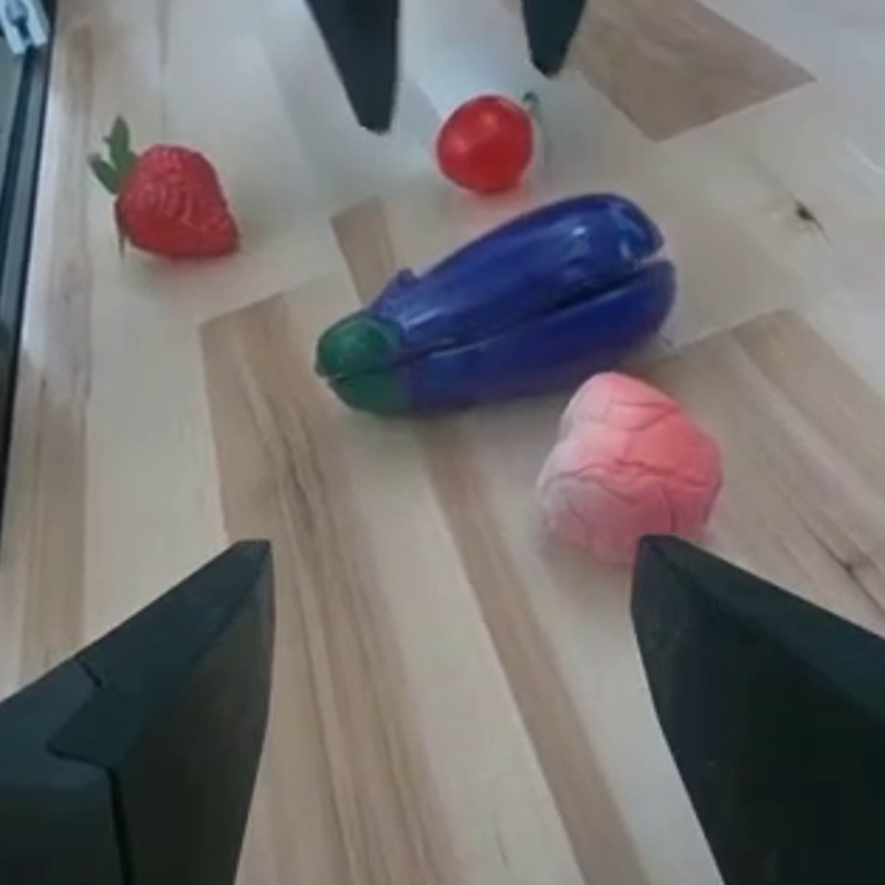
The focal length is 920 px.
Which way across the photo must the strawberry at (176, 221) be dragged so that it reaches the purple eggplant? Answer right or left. Right.
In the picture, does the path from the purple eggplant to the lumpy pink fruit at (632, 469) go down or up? Down.
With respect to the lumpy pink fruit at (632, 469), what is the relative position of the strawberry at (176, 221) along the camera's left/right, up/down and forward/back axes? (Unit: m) 0.096 metres left / 0.063 metres up / 0.117 metres forward.
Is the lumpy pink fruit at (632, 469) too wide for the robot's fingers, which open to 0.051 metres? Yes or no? No.
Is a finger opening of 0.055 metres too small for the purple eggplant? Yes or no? No.
